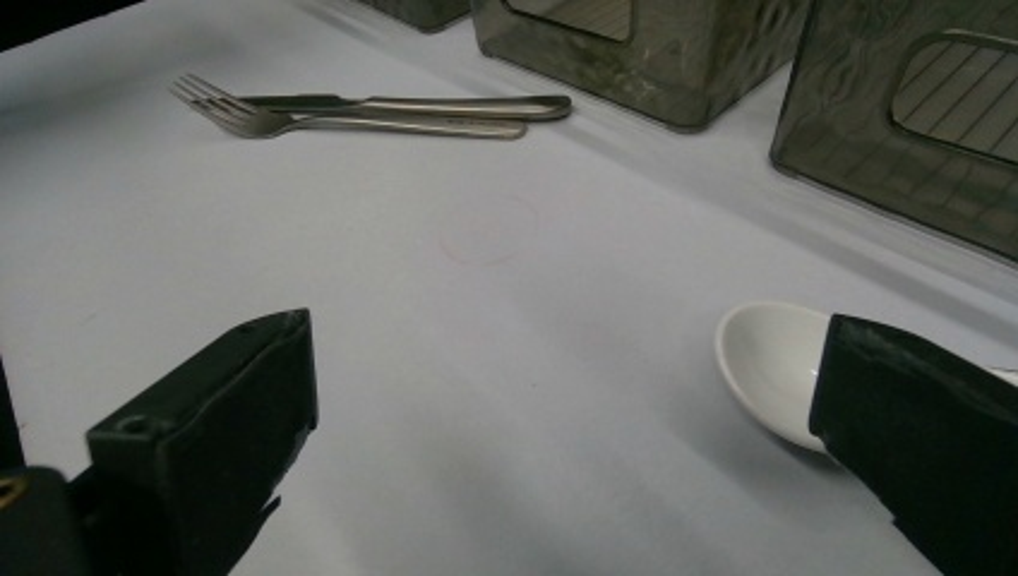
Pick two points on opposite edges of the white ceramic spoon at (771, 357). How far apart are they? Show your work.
Real size: about 3.4 cm
Opposite edges: (769, 428), (773, 304)
Size in the image = sqrt((773 - 769)^2 + (428 - 304)^2) = 124 px
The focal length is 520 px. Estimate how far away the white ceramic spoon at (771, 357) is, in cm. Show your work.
Depth = focal length * real size / size in the image = 520 * 3.4 / 124 = 14.3 cm
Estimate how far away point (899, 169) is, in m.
0.168
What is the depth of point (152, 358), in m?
0.188
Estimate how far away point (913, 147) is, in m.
0.161
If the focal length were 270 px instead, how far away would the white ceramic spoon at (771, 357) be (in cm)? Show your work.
Depth = focal length * real size / size in the image = 270 * 3.4 / 124 = 7.4 cm
